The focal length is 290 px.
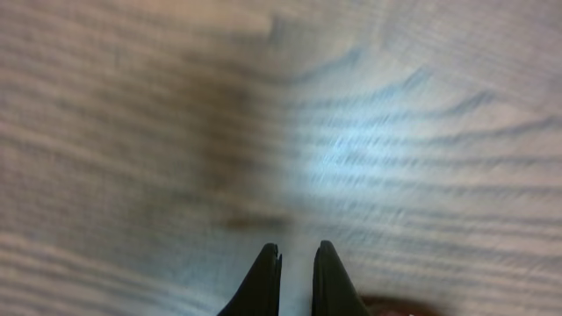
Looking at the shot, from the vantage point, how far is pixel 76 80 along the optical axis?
11.8cm

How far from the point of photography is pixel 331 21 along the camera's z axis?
121mm

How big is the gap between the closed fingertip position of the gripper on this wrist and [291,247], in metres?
0.031

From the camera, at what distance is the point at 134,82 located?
0.390 feet

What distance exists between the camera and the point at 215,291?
0.412ft

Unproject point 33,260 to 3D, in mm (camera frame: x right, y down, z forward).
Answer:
(-107, 44, 121)

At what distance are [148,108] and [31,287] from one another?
0.305 ft

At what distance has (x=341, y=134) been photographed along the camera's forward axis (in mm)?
124

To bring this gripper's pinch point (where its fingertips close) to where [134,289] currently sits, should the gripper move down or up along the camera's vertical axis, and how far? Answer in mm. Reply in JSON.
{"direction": "down", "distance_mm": 24}

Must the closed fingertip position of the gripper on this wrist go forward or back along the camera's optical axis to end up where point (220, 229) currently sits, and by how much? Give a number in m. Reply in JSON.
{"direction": "forward", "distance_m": 0.029}

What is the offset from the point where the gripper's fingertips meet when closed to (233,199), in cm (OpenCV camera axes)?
(-2.0, -1.6, 2.8)

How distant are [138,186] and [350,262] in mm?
99

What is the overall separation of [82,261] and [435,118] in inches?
6.53

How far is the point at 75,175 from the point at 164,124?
0.044 meters

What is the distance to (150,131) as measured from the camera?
0.395 ft

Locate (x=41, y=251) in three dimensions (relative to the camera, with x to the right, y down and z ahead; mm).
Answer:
(-103, 40, 121)

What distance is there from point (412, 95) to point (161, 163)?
0.369 feet

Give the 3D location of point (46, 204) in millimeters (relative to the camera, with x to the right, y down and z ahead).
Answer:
(-100, 19, 120)

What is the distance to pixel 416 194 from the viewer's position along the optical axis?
0.416 feet

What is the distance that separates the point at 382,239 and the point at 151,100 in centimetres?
11.7

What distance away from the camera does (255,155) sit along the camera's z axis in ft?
0.403

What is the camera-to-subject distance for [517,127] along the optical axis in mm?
127
